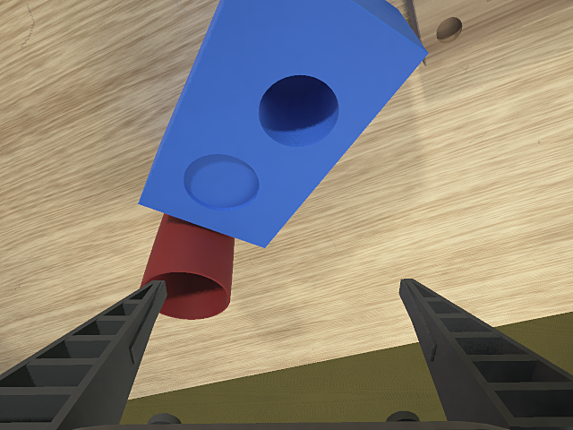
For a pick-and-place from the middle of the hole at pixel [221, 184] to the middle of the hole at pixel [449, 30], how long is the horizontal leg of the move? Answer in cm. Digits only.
12.5

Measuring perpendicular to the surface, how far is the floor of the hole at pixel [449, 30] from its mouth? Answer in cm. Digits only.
0.5

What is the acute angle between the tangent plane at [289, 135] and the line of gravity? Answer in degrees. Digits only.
0

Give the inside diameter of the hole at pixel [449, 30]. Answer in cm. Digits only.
1.2

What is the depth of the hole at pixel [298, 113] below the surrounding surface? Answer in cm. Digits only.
4.7

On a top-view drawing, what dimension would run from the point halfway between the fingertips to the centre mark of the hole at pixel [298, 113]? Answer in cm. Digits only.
1.6

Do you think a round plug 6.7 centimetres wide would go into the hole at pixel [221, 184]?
no

